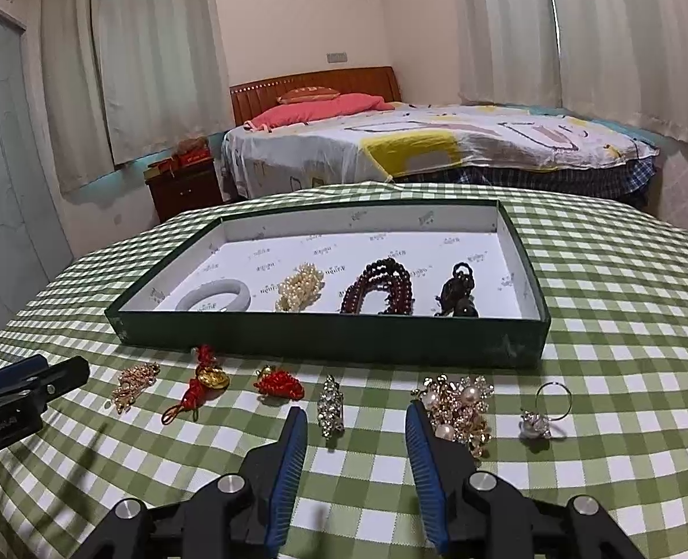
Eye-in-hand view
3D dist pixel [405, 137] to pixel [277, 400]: 606 millimeters
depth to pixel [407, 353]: 191 millimeters
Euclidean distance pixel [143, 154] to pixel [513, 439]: 2590 millimeters
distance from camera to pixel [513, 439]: 140 millimeters
